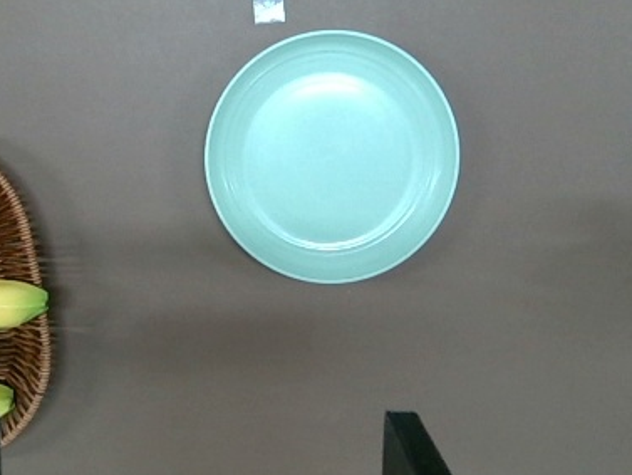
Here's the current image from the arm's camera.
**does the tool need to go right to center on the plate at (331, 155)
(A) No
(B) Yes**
B

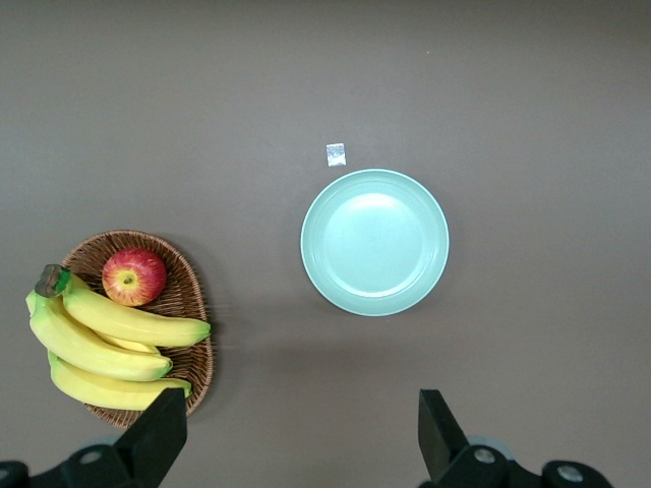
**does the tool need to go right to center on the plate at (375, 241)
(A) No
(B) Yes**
B

